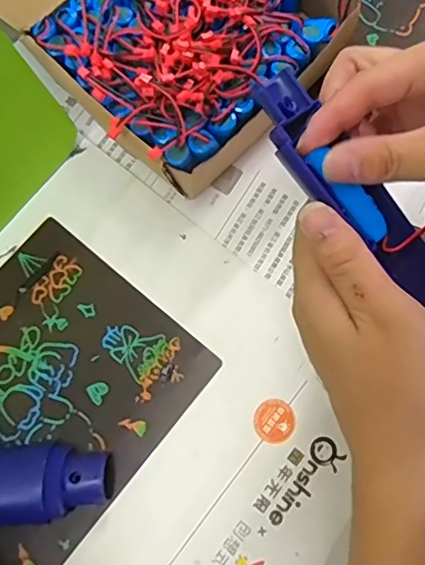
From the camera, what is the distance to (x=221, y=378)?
0.34m

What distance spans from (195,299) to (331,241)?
0.13 m

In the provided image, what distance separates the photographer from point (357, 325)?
22.8 centimetres

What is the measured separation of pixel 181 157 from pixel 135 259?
0.08 meters

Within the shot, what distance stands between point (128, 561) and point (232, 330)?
13.1 cm

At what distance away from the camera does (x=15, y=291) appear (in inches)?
14.14

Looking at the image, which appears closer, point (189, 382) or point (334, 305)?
point (334, 305)

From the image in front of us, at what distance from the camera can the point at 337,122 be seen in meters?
0.24

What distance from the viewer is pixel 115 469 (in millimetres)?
339

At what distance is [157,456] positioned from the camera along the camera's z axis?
0.33m

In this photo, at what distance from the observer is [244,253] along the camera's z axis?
353 millimetres

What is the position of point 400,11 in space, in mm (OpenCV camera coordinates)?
(136, -197, 379)

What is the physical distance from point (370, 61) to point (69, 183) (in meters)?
0.21

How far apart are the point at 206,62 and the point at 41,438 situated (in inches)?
9.11

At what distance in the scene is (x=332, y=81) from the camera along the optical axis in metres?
0.26

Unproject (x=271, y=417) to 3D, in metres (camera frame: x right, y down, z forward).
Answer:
(0.034, 0.075, 0.330)

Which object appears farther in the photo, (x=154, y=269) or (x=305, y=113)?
(x=154, y=269)

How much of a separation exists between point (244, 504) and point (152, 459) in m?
0.06

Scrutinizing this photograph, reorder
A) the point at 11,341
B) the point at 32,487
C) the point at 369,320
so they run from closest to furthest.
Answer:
the point at 369,320 < the point at 32,487 < the point at 11,341

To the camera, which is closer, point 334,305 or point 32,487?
point 334,305

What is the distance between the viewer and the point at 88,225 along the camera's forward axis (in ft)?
1.20

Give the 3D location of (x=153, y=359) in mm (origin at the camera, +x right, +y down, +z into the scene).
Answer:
(-34, 44, 345)

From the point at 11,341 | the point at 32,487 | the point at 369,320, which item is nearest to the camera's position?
the point at 369,320
